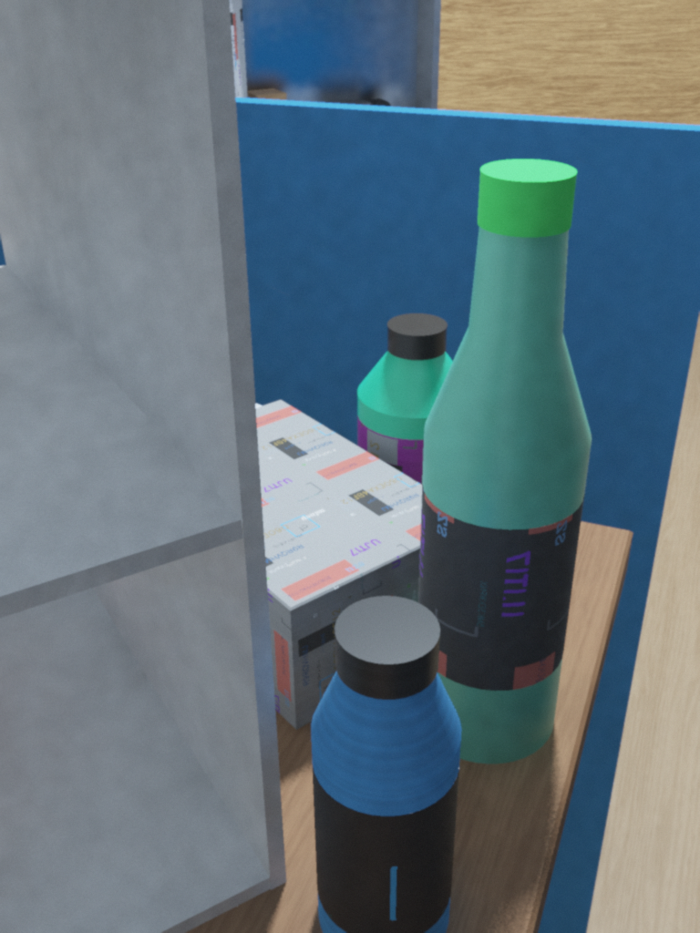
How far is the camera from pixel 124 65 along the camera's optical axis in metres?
0.251

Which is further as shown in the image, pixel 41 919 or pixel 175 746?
pixel 175 746

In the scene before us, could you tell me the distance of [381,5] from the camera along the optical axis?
5.155ft

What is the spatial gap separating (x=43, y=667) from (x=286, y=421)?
17.4 centimetres

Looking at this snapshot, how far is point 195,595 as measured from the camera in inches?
12.91

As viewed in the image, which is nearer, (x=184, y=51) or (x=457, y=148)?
(x=184, y=51)

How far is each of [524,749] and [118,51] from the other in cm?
29.6

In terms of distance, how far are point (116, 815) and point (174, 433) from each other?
16.2 centimetres

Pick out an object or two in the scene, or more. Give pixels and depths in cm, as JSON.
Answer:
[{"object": "bottle", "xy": [386, 774], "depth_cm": 27.4}]

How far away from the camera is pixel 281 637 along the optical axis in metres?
0.394

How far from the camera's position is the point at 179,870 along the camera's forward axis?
346 millimetres

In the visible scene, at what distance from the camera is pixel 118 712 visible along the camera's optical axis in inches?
16.28

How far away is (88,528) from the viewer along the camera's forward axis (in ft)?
0.865

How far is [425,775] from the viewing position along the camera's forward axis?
0.277 metres

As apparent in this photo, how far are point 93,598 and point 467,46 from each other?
3.528 m

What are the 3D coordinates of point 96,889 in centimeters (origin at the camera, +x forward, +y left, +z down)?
(33.9, 8.9, 14.8)

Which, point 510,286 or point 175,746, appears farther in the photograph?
point 175,746

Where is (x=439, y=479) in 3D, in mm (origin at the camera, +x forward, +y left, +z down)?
(343, -32, 5)
